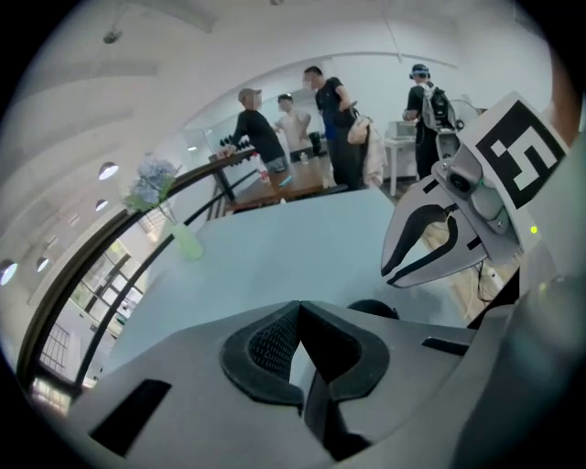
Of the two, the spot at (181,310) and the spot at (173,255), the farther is the spot at (173,255).
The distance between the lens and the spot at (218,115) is 270.4 cm.
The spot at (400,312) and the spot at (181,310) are 41.0 cm apart.
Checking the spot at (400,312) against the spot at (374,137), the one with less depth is the spot at (400,312).
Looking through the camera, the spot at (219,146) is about 373.4 cm away.
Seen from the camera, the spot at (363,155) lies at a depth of 79.9 cm.
